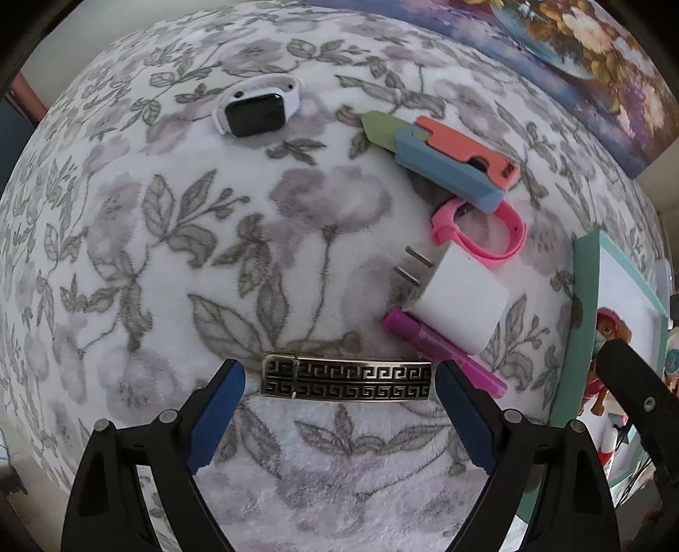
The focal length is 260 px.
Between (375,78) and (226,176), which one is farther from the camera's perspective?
(375,78)

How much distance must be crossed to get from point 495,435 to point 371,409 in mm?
75

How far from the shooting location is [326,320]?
13.1 centimetres

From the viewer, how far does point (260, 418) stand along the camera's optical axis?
0.121 meters

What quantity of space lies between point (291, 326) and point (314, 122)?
132 mm

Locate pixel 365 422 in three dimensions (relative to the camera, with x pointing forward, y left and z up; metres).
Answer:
(0.125, -0.014, -0.069)

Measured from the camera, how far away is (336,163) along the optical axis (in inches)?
5.67

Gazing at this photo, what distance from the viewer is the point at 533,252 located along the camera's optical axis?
146 millimetres

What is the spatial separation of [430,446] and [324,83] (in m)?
0.259

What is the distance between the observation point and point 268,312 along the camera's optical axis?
13.0 cm

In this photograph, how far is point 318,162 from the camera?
0.471 feet

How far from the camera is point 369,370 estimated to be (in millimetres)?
114

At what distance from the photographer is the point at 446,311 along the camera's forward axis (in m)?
0.110

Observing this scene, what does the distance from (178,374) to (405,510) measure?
0.160 m

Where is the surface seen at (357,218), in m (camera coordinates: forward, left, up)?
(0.140, -0.010, 0.040)

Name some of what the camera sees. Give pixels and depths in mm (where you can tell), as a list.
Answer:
- pink band [482, 234]
- white smartwatch [255, 111]: 125 mm
- purple pen [446, 350]: 116 mm
- white charger [461, 304]: 111 mm
- blue-and-coral toy [446, 159]: 117 mm
- gold-and-black patterned clip [346, 377]: 113 mm

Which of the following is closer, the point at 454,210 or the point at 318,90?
the point at 454,210
